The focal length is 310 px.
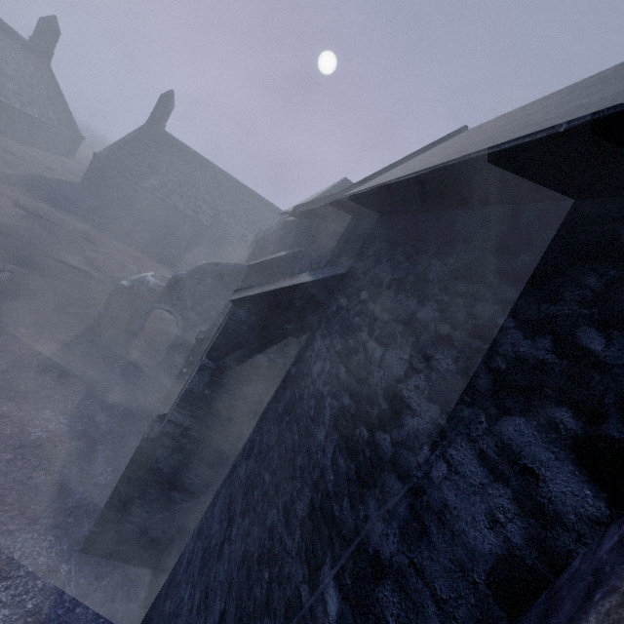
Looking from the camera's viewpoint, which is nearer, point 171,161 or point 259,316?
point 259,316

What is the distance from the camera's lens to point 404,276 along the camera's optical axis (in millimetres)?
2957

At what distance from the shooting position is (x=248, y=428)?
4.70 m

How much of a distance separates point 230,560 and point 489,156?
4003mm

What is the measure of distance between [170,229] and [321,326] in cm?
3326

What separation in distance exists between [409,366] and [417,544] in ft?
3.44

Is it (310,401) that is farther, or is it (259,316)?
(259,316)

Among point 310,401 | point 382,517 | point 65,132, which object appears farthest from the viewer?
point 65,132

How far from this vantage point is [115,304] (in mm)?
10594

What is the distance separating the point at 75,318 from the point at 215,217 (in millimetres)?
26003

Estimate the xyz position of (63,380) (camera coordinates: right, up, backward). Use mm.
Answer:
(-6198, -1717, -7793)

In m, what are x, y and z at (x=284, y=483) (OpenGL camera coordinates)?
(-0.26, -1.61, -2.94)

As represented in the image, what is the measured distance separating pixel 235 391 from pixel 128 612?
3.66 meters

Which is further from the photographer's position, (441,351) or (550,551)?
(441,351)

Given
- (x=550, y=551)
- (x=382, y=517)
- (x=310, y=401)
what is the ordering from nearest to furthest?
1. (x=550, y=551)
2. (x=382, y=517)
3. (x=310, y=401)

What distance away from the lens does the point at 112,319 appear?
11094mm

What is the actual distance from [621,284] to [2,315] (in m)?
12.2

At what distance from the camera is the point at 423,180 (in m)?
2.44

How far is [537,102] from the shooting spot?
8.02m

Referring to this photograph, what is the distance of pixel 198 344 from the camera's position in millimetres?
8758

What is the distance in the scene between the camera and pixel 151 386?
31.2 ft

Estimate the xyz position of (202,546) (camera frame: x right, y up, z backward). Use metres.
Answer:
(-1.37, -2.94, -3.91)

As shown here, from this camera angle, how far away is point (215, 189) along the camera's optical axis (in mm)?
35750
